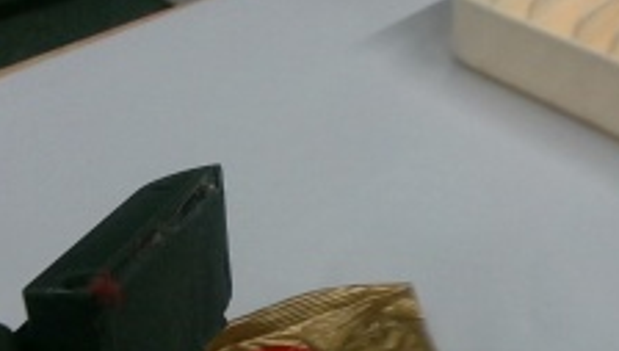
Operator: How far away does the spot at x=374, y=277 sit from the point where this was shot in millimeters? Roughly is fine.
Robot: 259 millimetres
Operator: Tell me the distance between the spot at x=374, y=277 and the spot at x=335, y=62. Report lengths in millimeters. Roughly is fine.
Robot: 175 millimetres
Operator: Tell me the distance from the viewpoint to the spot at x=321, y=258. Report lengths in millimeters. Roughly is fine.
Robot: 268 millimetres
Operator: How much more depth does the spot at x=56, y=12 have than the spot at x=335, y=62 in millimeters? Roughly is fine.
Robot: 1412 millimetres
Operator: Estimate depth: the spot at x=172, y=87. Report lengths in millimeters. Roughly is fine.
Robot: 370 millimetres
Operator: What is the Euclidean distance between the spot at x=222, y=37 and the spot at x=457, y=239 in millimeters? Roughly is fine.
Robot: 224 millimetres
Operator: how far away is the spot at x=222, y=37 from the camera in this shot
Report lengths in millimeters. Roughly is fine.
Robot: 414 millimetres
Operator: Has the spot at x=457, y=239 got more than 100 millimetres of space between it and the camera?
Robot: yes
